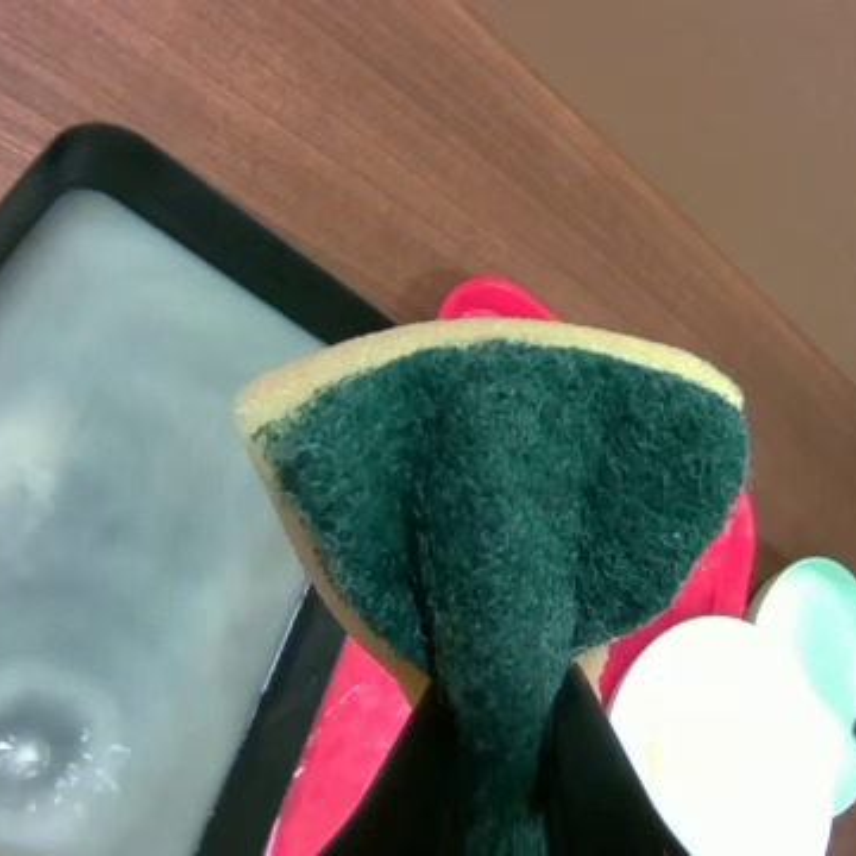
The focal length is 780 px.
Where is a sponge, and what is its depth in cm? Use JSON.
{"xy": [500, 498], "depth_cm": 8.2}
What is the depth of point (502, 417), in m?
0.083
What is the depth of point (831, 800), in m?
0.570
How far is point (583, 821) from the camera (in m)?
0.060
